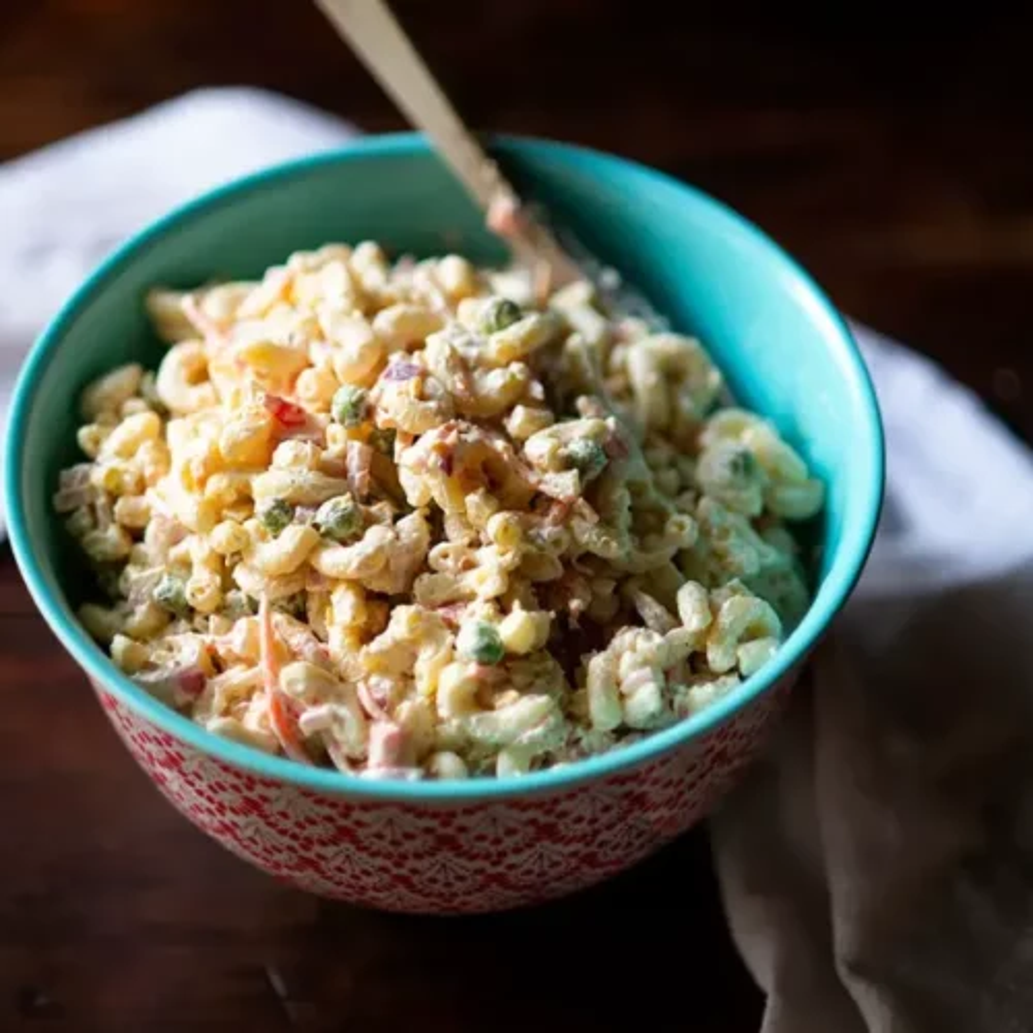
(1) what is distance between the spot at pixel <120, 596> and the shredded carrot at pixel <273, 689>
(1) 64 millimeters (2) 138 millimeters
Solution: 1
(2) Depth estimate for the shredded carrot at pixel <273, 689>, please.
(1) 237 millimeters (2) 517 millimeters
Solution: 2
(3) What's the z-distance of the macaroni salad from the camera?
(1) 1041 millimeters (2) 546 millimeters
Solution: 2
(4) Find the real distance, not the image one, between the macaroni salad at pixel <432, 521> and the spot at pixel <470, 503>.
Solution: 15 millimeters.
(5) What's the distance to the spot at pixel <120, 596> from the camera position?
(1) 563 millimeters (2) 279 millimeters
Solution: 1
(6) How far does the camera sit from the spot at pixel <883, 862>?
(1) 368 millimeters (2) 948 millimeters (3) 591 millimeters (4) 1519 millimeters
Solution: 3
